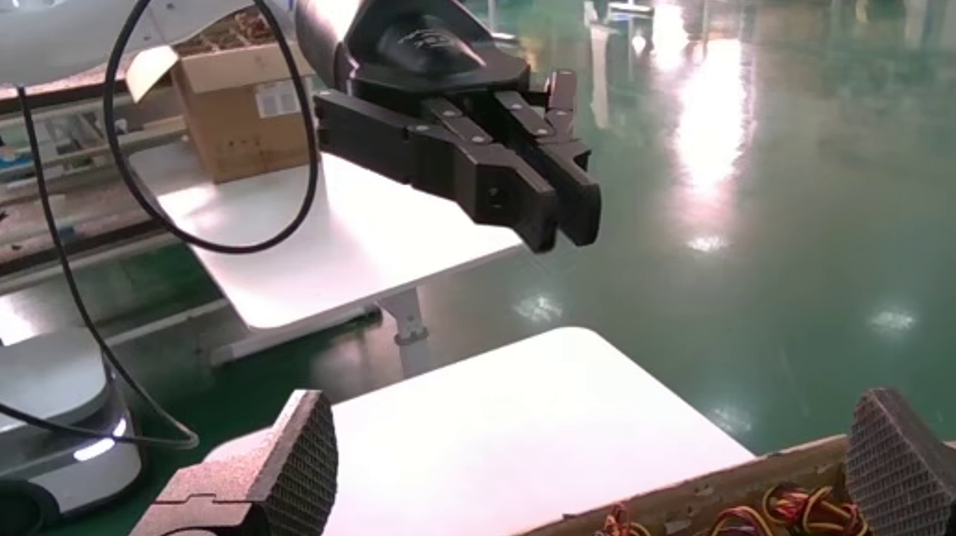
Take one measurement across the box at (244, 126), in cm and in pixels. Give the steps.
Physical size ~ 29.1 cm
Edge pixels: (226, 50), (256, 174)
Size in the image = sqrt((256 - 226)**2 + (174 - 50)**2) = 128 px
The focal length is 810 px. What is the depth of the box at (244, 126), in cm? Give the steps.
Distance from the camera = focal length * physical size / size in the image = 810 * 29.1 / 128 = 184.1 cm
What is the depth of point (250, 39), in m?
1.942
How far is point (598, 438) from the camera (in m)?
0.955
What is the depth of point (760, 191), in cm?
297.5
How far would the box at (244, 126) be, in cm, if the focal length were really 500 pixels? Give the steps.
Distance from the camera = focal length * physical size / size in the image = 500 * 29.1 / 128 = 113.7 cm
